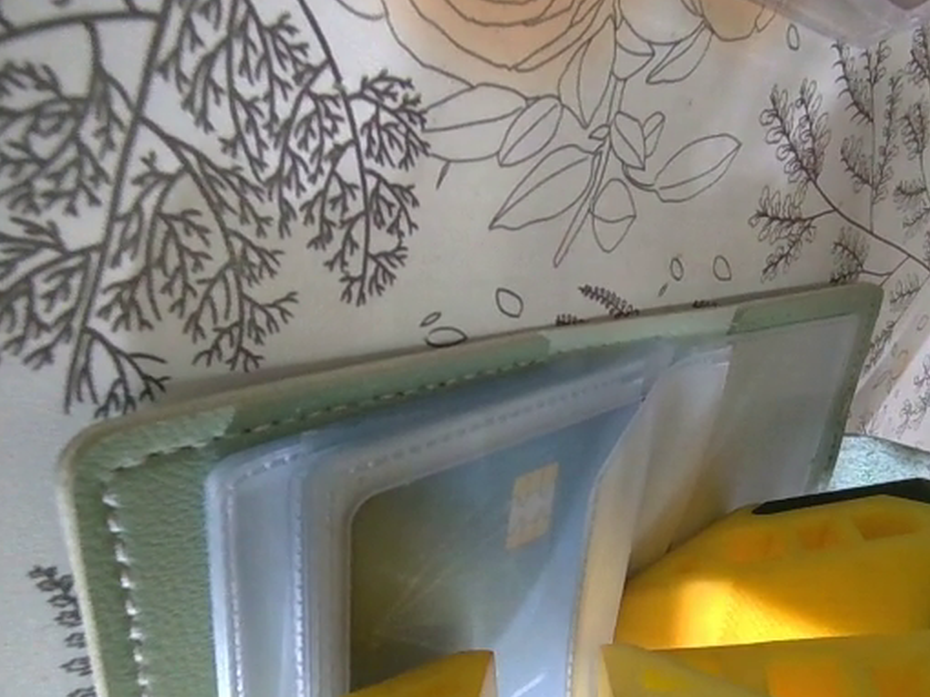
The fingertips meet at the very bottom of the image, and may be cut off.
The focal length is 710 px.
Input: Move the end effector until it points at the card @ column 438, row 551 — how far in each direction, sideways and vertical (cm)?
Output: Left by 1.3 cm; up by 2.1 cm.
